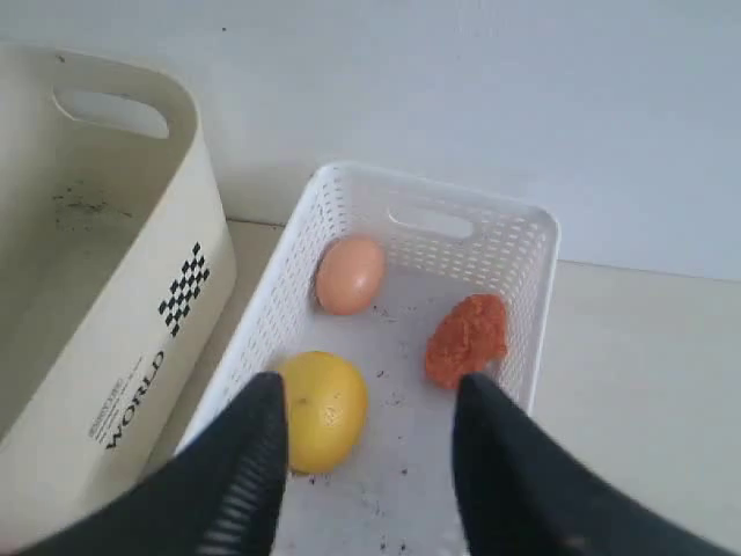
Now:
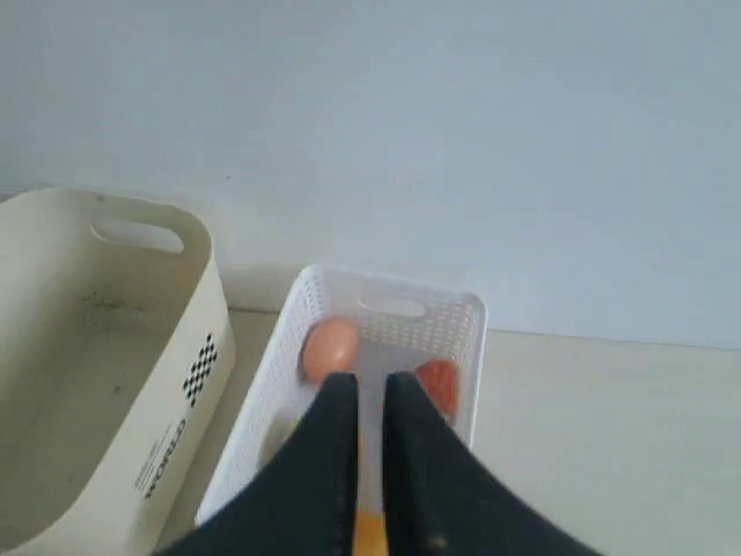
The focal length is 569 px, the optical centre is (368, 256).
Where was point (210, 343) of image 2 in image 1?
[198, 256]
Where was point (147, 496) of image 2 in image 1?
[110, 446]
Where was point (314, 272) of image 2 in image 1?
[334, 174]
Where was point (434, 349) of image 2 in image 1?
[480, 279]
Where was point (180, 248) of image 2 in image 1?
[164, 131]
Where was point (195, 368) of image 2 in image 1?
[176, 287]
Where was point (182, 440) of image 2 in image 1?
[160, 376]
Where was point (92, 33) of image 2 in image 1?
out of view
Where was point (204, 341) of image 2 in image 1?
[189, 252]
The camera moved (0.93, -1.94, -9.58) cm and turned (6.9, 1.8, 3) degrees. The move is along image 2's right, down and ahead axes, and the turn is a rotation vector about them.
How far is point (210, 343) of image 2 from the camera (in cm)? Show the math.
Same point in image 1: (198, 256)
Lens distortion: small
With the camera's turn undone = (198, 256) rotated by (-6.9, -1.8, -3) degrees = (179, 335)
Shift in x = 179 - 210 = -31 px
Pixels from centre = 179 - 368 = -189 px
Depth = (focal length * move right - pixels from centre * move ahead) / shift = (569 * 0.93 - (-189) * (-9.58)) / (-31) = (529.17 - 1810.62) / (-31) = -1281.45 / (-31) = 41.3 cm
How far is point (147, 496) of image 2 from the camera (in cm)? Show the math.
Same point in image 1: (110, 446)
Lens distortion: small
With the camera's turn undone = (110, 446) rotated by (-6.9, -1.8, -3) degrees = (87, 544)
Shift in x = 87 - 147 = -60 px
Pixels from centre = 87 - 368 = -281 px
Depth = (focal length * move right - pixels from centre * move ahead) / shift = (569 * 0.93 - (-281) * (-9.58)) / (-60) = (529.17 - 2691.98) / (-60) = -2162.81 / (-60) = 36.0 cm
